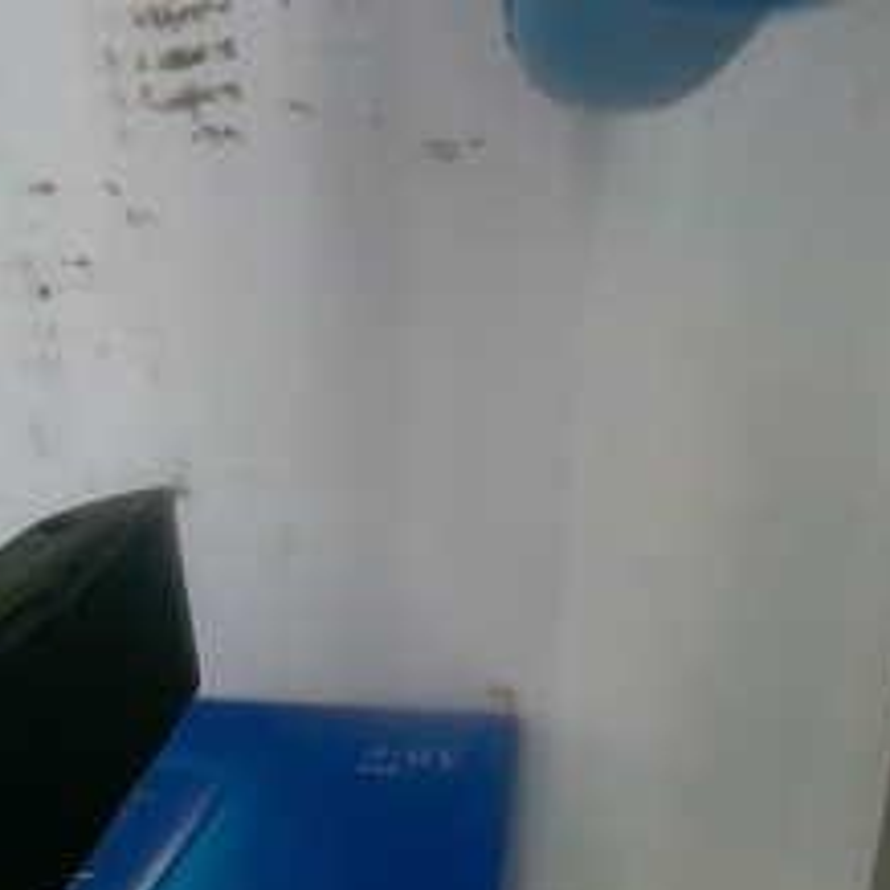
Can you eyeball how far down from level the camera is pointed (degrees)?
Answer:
About 71 deg
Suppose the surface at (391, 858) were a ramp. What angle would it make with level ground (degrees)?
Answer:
About 85 deg
